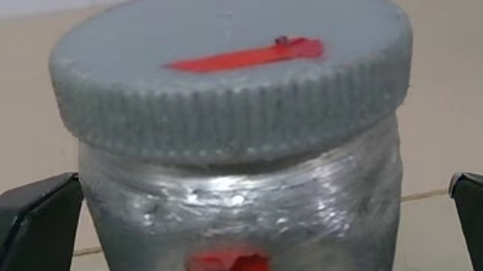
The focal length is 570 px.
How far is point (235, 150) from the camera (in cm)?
6.0
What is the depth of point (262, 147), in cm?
6.0
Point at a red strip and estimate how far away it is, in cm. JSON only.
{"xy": [299, 47], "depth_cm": 6.3}
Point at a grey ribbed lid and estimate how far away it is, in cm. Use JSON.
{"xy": [127, 104], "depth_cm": 6.2}
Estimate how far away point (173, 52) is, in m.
0.070
